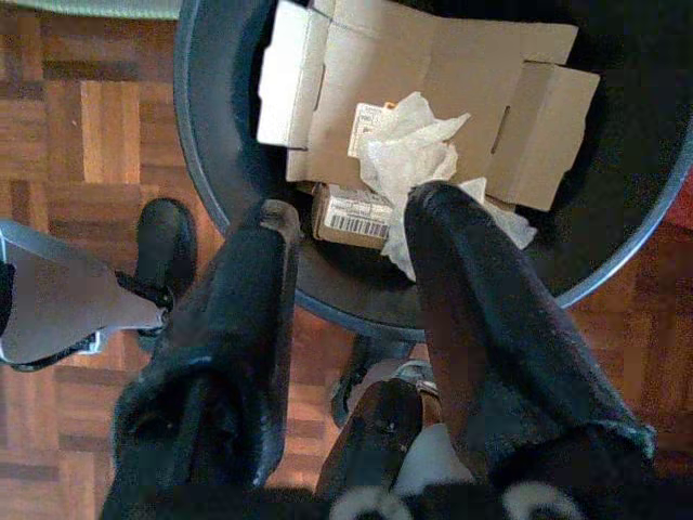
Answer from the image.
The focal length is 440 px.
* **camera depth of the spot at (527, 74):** 33.9 cm
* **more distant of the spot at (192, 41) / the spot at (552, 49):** The spot at (552, 49)
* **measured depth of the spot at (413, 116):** 38.1 cm
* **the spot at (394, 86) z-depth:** 38.2 cm
